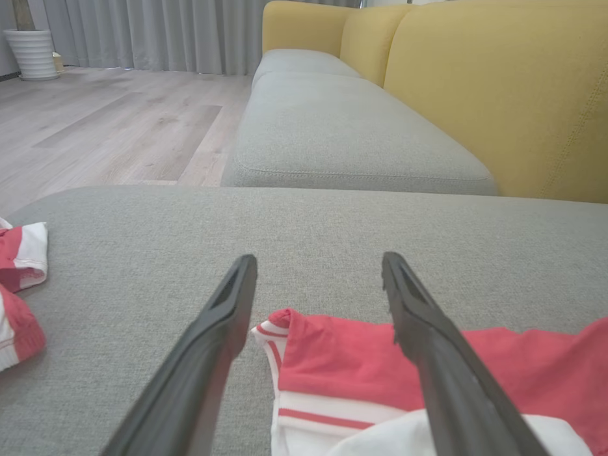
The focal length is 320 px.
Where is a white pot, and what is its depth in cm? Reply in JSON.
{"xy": [29, 43], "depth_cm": 240.7}
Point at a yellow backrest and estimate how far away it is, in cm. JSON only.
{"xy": [569, 82], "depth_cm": 54.0}
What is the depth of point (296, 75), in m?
1.282
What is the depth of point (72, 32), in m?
3.038
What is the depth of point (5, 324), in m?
0.176
